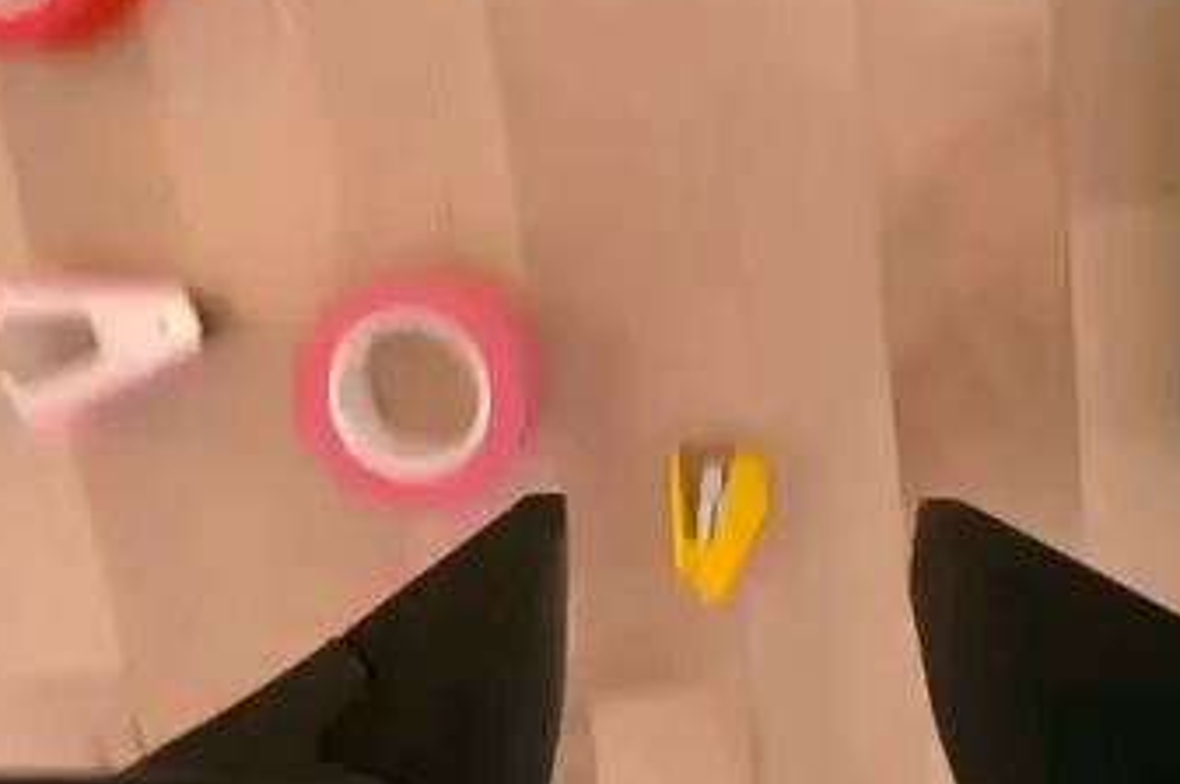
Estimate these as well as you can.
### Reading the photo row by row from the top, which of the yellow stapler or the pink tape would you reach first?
the pink tape

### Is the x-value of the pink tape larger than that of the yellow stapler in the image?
no

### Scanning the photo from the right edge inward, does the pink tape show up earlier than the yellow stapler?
no

